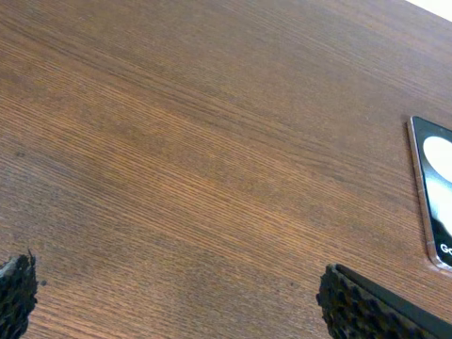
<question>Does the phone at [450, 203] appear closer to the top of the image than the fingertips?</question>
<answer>yes</answer>
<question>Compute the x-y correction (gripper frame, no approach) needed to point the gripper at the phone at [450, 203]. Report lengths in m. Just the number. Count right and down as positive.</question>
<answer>0.240, 0.075</answer>
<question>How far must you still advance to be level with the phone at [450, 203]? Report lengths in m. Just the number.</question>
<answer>0.161</answer>
